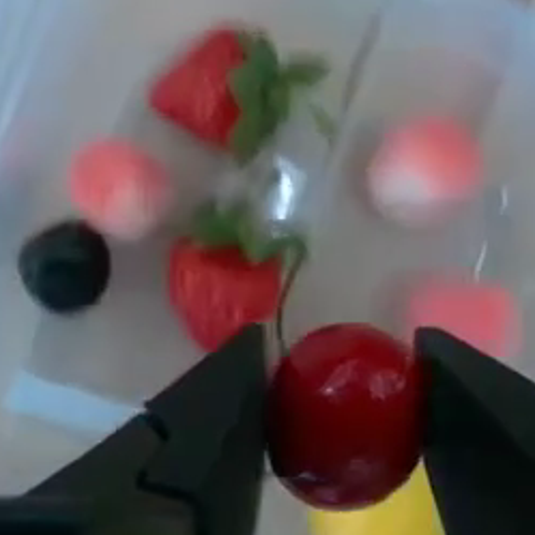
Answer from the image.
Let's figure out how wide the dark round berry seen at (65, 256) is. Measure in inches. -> 0.9in
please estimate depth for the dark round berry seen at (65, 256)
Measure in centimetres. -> 18.2cm
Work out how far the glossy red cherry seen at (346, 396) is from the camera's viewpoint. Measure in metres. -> 0.089m
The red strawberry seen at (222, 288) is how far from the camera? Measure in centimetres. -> 18.1cm
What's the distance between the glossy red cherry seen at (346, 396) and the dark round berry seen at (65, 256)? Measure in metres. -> 0.114m
